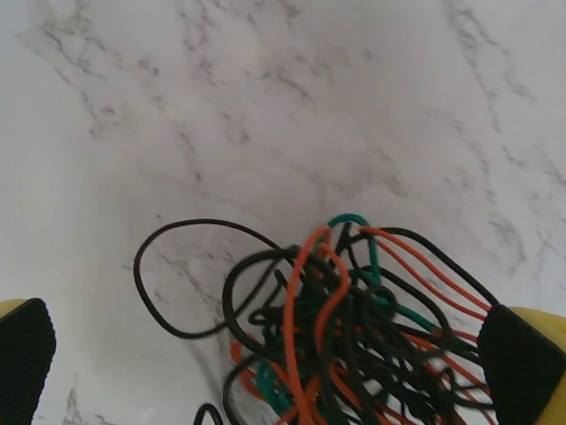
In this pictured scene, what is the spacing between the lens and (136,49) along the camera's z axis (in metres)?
0.156

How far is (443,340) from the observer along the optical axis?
0.519 feet

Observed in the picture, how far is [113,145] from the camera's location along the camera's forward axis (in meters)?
0.153

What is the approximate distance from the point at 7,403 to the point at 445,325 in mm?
147

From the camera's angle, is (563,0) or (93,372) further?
(563,0)

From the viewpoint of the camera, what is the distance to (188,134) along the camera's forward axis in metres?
0.160

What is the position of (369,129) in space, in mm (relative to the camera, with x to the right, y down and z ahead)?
(35, -34, 179)

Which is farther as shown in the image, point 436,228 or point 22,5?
point 436,228

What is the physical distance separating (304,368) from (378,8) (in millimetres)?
146

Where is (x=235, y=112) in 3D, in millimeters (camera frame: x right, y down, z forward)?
(-18, -38, 165)

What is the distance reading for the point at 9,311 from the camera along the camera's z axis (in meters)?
0.082

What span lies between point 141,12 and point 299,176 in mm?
86

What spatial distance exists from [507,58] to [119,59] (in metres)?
0.168

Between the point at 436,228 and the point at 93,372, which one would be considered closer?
the point at 93,372

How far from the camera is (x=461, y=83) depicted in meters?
0.192

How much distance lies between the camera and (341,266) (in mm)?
135

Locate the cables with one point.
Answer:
(354, 361)

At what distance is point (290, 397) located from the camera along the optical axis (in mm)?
151
